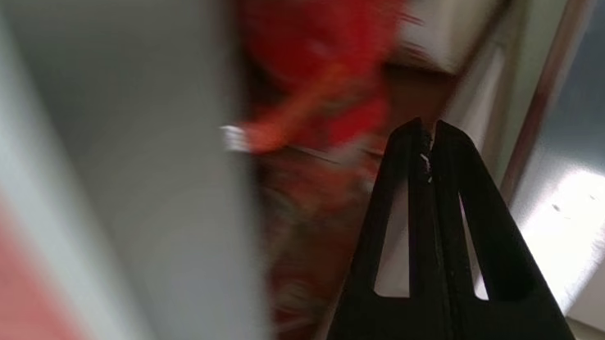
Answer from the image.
Kindly provide the distance between point 316,56 and point 443,68. [inches] about 8.9 inches
what is distance of point 488,41 to the camera
[inches] about 21.9 inches
Between point 460,82 and point 316,284, how far is it in inches? about 10.2 inches
What's the depth to point 448,33 in inches? about 17.9 inches
Which has the larger distance to the camera, point 316,56 or point 443,68? point 443,68
Checking: how far is point 316,284 from my camera right now in inches? about 14.6 inches
I need to know which of point 598,310 and point 460,82 is farther from the camera. point 598,310
